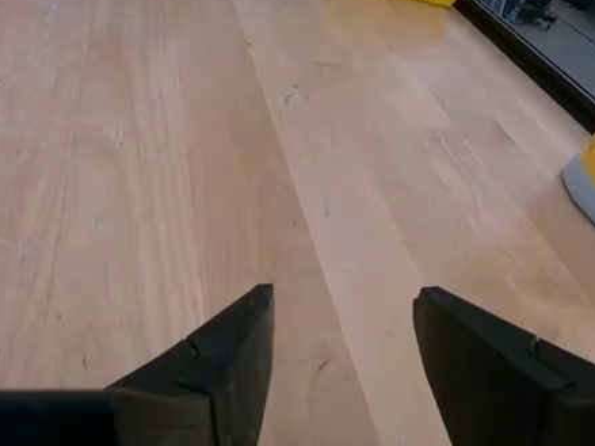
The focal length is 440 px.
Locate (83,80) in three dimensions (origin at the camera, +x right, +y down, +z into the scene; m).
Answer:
(-0.105, -0.070, 0.217)

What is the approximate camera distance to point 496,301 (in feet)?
0.646

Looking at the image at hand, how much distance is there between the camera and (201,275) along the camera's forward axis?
0.158m

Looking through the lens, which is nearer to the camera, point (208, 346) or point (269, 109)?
point (208, 346)

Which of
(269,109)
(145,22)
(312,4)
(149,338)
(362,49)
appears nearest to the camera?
(149,338)

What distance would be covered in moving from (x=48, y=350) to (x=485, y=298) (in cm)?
17.1

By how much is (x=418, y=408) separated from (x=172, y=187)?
126 mm

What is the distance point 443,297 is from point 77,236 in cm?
12.4

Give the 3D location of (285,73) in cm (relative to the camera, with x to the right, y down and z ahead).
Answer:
(-0.8, -9.7, 28.8)

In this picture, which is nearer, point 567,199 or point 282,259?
point 282,259

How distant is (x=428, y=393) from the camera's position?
15.3 cm

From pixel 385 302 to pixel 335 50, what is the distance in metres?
0.234

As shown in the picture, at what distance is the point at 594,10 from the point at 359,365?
428.4 centimetres

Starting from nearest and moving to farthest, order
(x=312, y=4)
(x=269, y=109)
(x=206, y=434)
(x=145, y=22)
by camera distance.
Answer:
1. (x=206, y=434)
2. (x=269, y=109)
3. (x=145, y=22)
4. (x=312, y=4)

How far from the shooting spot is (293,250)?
0.592 ft

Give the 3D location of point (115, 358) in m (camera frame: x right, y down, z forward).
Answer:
(-0.053, 0.040, 0.129)

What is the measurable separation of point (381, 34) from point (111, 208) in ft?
1.056

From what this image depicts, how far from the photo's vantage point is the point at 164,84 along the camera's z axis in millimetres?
236

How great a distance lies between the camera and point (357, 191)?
222mm

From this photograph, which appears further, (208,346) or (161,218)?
(161,218)

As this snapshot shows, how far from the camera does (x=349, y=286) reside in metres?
0.176

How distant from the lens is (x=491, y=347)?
7.1cm

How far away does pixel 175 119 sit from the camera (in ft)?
0.712
